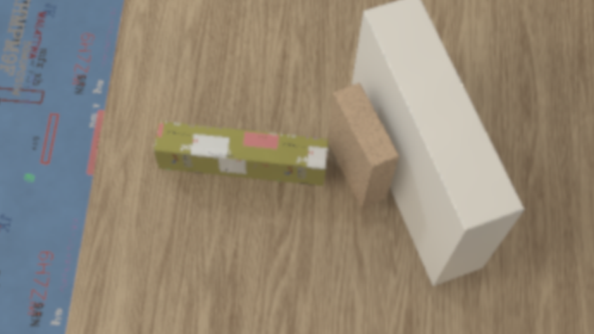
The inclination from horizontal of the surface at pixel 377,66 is 90°.
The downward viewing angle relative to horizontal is 68°.
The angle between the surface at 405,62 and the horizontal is 0°.
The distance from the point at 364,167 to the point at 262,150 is 8.3 centimeters.
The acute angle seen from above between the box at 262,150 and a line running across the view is 6°.
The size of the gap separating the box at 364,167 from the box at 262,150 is 0.7 centimeters.
